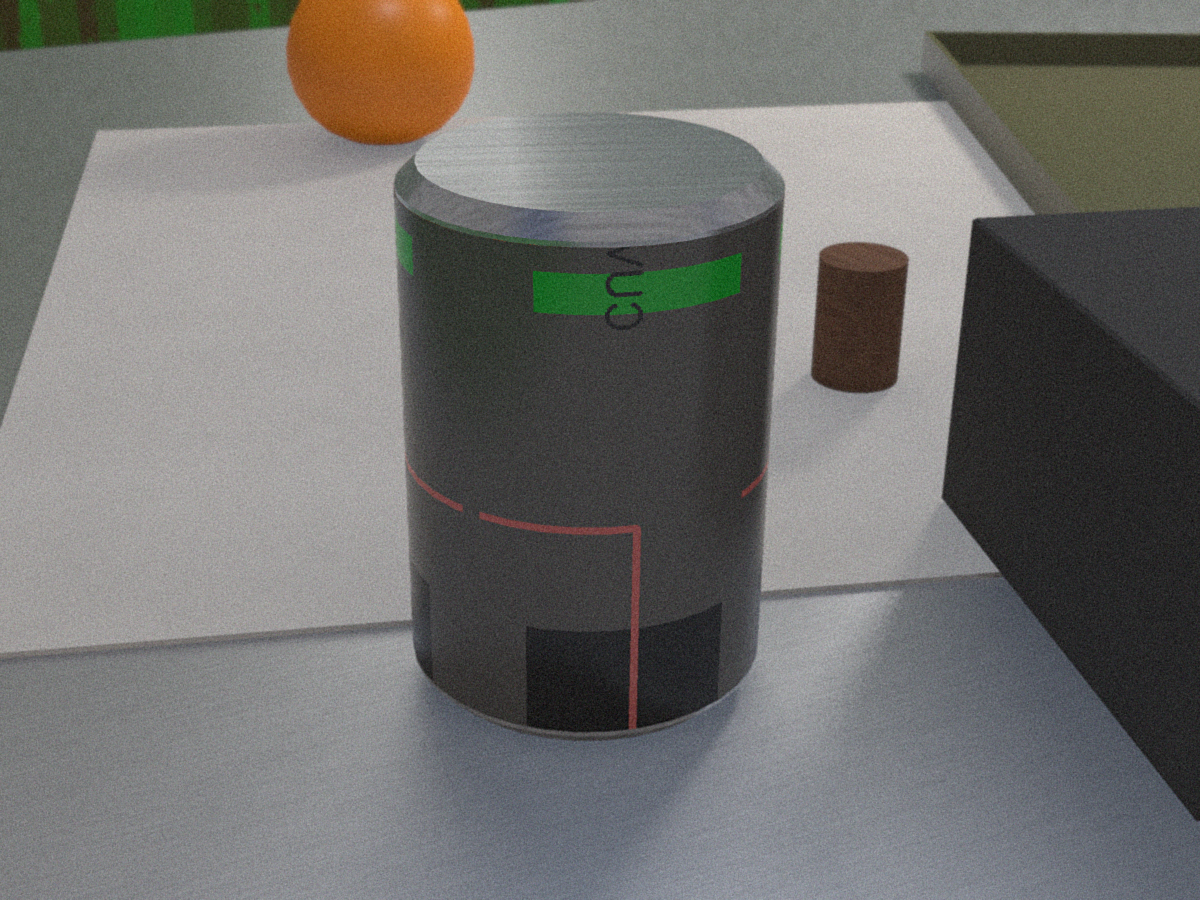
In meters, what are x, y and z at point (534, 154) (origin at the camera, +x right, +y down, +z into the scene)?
(-0.012, -0.056, 0.326)

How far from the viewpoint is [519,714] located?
338 millimetres

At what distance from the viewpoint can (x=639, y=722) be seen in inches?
13.29

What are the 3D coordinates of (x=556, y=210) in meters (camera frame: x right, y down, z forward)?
(-0.007, -0.041, 0.295)

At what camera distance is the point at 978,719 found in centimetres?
35.4

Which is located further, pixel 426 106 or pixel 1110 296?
pixel 426 106

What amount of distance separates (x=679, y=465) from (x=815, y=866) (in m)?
0.077

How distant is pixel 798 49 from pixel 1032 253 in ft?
1.787

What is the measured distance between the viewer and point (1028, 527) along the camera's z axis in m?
0.386

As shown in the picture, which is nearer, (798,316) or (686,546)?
(686,546)

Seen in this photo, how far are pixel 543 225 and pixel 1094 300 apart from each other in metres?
0.128

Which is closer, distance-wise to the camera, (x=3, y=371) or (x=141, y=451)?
(x=141, y=451)

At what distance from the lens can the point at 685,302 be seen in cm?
30.2

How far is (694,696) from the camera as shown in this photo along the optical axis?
34.2cm

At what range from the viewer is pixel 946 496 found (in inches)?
17.08

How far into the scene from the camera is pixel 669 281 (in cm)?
29.9

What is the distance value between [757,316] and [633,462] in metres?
0.036
